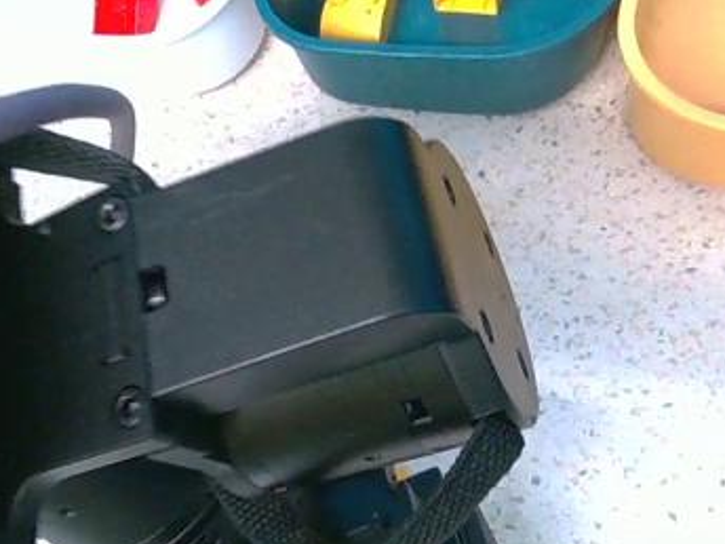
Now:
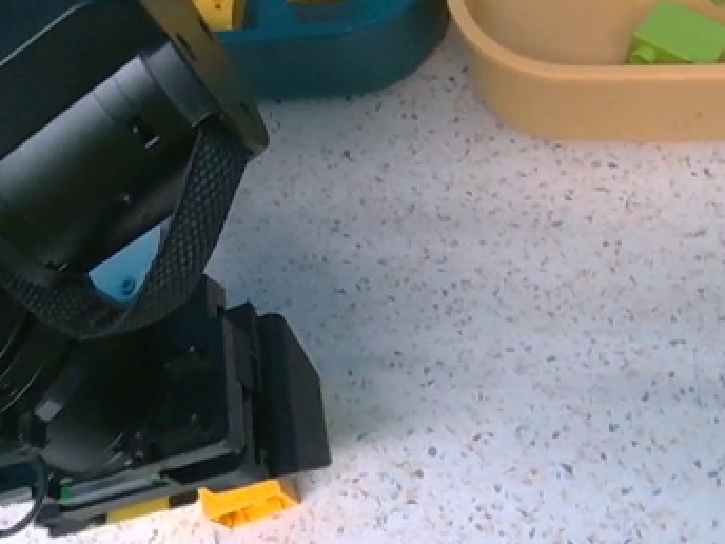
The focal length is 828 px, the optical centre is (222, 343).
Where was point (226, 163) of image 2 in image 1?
moved
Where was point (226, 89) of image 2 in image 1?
moved
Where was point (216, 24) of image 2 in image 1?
[363, 28]
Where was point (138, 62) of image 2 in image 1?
moved
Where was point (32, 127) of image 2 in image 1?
moved
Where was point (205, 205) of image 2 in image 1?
moved
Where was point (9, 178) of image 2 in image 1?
moved
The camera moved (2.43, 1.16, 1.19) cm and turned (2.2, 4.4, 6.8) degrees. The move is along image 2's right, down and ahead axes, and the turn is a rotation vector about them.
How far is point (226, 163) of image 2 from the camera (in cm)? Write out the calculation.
Same point in image 1: it moved, so can't triangulate
Estimated depth ≈ 16.8 cm
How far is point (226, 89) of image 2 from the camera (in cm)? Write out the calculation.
Same point in image 1: it moved, so can't triangulate
Estimated depth ≈ 16.9 cm
